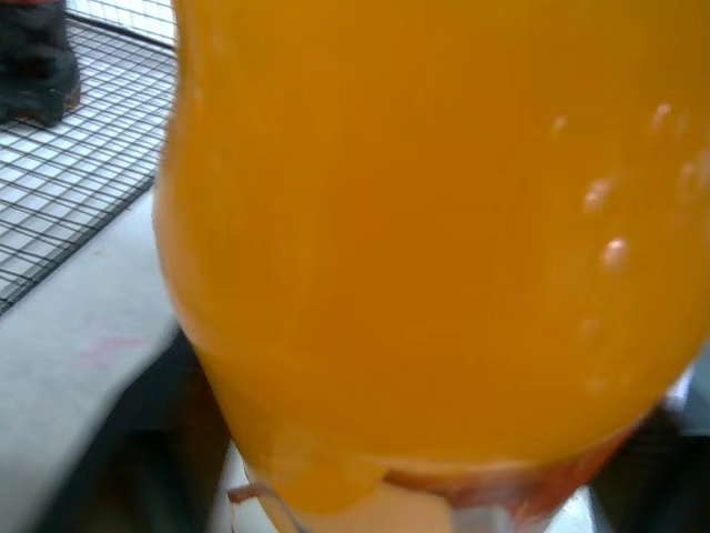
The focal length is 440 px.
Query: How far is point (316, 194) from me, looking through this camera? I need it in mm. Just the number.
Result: 51
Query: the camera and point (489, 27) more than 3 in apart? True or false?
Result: False
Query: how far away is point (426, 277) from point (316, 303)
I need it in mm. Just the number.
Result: 14
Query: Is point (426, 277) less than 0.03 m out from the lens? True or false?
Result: False
